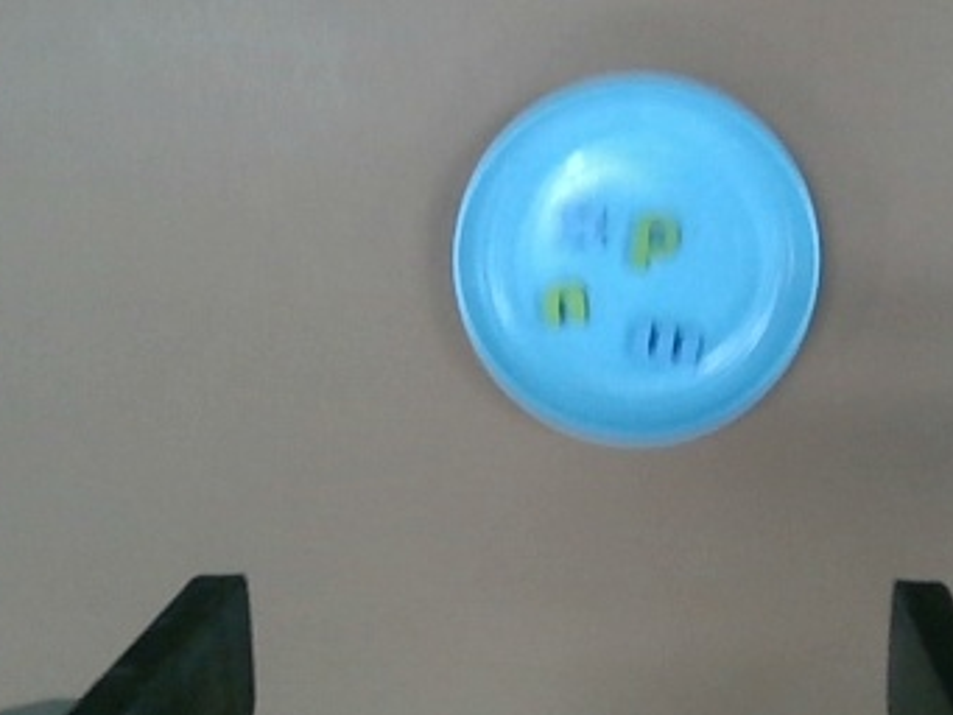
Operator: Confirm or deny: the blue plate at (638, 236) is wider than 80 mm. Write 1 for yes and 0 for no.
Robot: 1
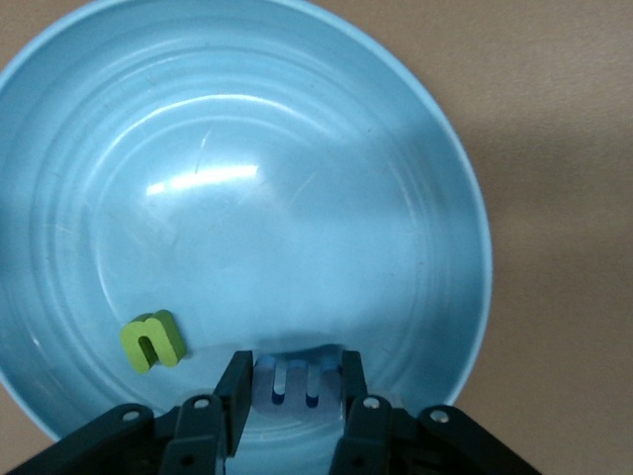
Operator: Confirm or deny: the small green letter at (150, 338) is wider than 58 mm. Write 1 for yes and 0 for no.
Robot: 0
